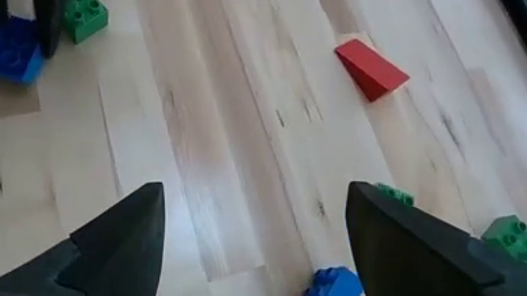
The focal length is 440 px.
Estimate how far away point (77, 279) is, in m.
0.063
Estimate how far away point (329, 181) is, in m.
0.354
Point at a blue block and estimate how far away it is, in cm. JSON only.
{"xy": [14, 54], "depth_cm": 30.7}
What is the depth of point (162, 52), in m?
0.361
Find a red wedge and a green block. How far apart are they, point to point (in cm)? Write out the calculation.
Red wedge: pixel (370, 68), depth: about 38.7 cm
Green block: pixel (87, 11), depth: about 33.6 cm
Difference across the image: about 23.9 cm
Depth difference = 38.7 - 33.6 = 5.1 cm
Distance = sqrt(difference across the image^2 + depth difference^2) = sqrt(23.9^2 + 5.1^2) = 24.4 cm
